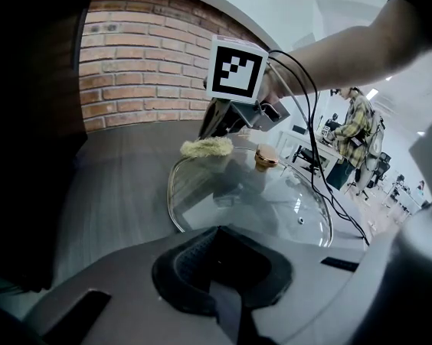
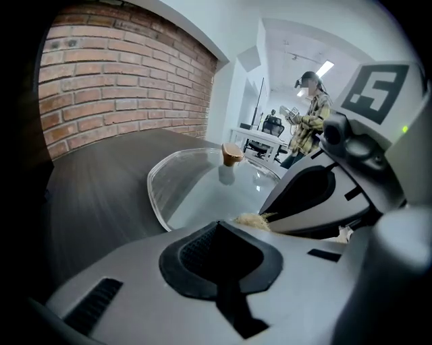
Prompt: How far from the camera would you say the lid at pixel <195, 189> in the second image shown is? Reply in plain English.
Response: Looks like 0.182 meters.

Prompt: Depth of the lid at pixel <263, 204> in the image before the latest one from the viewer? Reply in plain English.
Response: Roughly 0.173 meters.

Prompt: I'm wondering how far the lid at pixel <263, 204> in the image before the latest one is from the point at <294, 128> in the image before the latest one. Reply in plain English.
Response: Straight line: 1.397 meters.

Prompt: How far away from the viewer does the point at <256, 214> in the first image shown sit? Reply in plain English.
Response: Depth: 0.155 meters.

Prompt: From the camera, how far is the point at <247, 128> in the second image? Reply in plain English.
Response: The depth is 1.348 meters.

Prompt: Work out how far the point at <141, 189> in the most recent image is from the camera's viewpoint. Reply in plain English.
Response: It's about 0.158 meters away.

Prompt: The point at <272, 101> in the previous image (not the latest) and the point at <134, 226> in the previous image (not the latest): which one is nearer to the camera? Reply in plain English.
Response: Pretty sure it's the point at <134, 226> in the previous image (not the latest).

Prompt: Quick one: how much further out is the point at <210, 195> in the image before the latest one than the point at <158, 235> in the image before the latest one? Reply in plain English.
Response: About 0.060 meters.

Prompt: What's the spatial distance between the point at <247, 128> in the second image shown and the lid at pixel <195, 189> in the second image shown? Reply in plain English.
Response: About 1.407 meters, straight-line.

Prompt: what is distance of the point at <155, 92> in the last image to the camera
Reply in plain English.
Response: Roughly 0.453 meters from the viewpoint.

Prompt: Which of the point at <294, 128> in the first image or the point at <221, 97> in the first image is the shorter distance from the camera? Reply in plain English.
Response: It looks like the point at <221, 97> in the first image is nearer.

